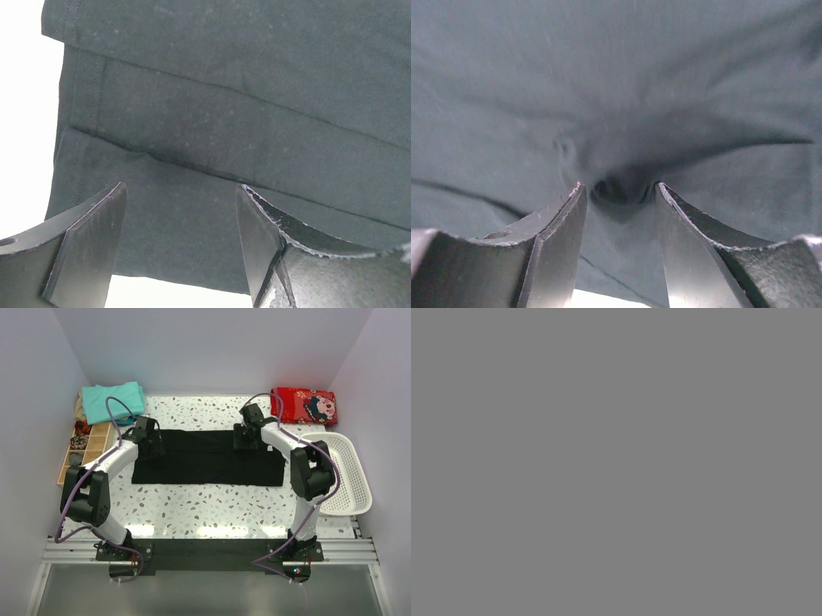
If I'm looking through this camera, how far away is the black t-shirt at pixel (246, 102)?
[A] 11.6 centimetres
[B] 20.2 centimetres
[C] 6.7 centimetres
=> B
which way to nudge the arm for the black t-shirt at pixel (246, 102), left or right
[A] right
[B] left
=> A
